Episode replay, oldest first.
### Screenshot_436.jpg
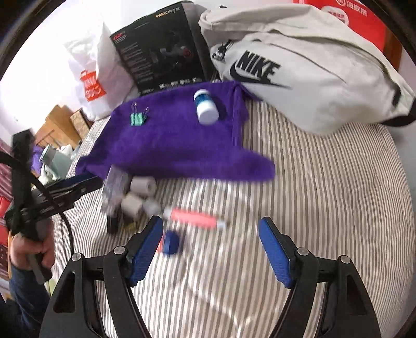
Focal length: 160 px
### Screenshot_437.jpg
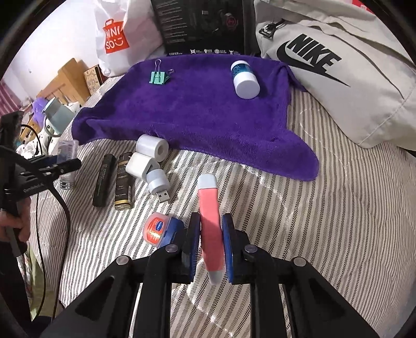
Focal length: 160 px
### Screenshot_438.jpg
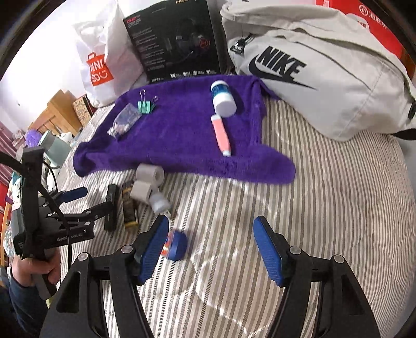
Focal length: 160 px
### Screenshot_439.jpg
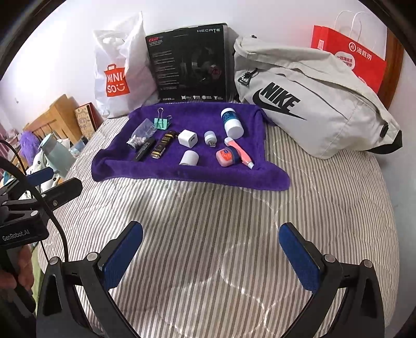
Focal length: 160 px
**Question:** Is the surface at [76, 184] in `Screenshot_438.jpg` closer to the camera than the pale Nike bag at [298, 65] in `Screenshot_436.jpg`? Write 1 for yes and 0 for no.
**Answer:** 0

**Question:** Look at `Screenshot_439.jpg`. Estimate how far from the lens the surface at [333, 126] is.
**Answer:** 21 centimetres

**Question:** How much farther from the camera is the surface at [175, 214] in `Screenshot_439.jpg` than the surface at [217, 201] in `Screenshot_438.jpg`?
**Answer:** 5 centimetres

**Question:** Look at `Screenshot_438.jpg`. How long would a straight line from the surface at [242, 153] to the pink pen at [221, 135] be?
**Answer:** 4 centimetres

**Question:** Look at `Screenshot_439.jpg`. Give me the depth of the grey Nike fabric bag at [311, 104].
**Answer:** 23 centimetres

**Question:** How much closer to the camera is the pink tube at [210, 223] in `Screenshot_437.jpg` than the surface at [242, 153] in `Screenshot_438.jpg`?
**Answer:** 11 centimetres

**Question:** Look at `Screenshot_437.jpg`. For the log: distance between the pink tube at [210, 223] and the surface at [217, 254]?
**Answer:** 2 centimetres

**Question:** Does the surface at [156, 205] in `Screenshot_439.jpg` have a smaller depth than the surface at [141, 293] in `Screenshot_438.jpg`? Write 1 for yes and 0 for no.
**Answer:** 0

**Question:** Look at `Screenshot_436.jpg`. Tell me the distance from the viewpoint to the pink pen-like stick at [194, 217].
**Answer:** 20 centimetres

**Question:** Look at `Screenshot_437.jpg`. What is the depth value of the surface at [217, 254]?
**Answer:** 10 centimetres

